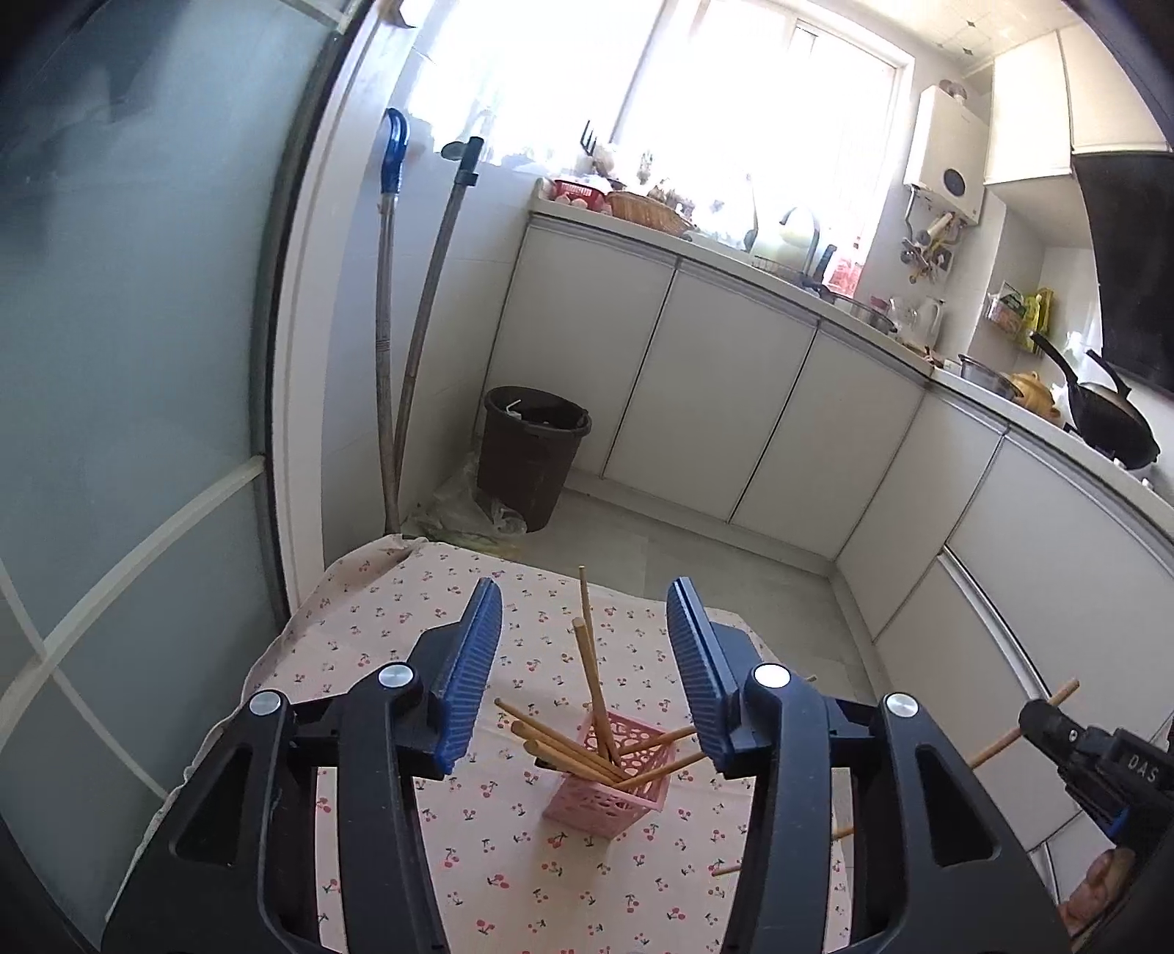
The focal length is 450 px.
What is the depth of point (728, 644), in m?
0.091
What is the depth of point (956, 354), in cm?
118.1
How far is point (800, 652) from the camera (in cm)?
99.7
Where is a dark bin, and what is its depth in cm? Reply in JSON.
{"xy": [527, 452], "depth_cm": 98.6}
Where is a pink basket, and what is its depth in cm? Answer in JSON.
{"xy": [588, 806], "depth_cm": 28.1}
